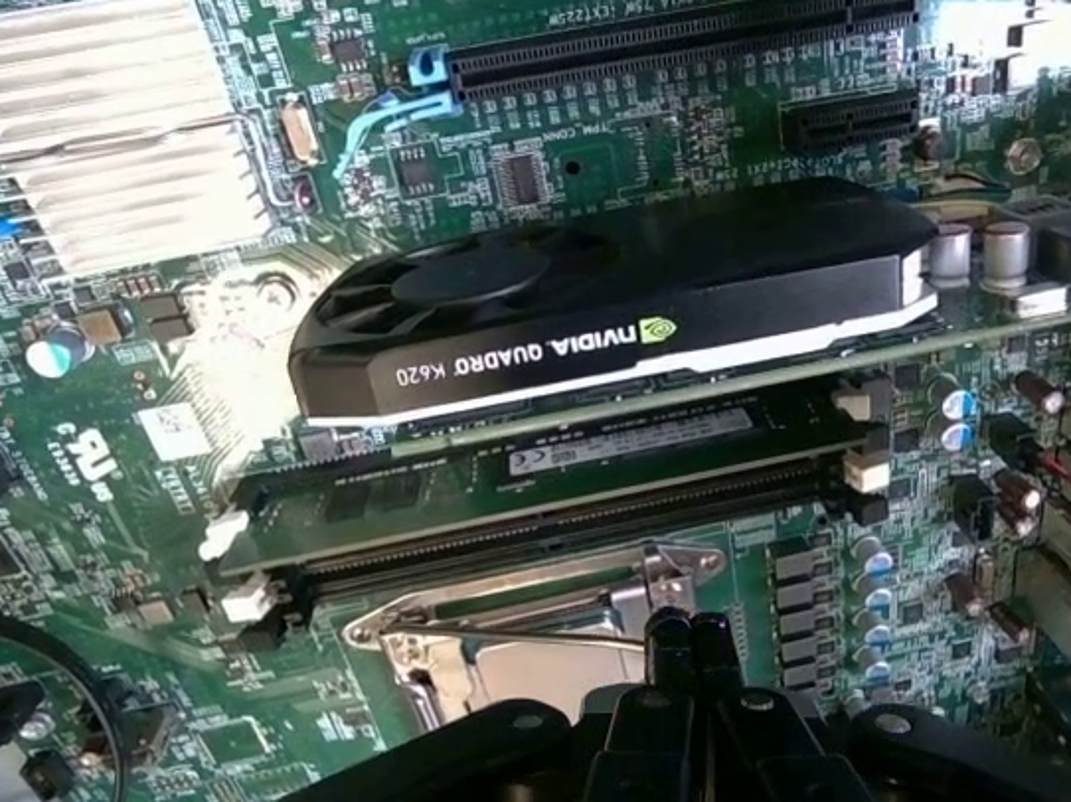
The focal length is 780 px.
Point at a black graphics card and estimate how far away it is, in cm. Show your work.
Location: (740, 277)
Opposite edges: (290, 351), (922, 250)
Apparent size = √((922 − 290)² + (351 − 250)²) = 640 px
True size ≈ 8.5 cm
Distance = focal length × true size / apparent size = 780 × 8.5 / 640 = 10.4 cm
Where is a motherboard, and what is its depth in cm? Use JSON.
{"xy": [247, 109], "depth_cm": 14.5}
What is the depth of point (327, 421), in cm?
10.3
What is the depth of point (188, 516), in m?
0.182
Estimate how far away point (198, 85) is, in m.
0.136
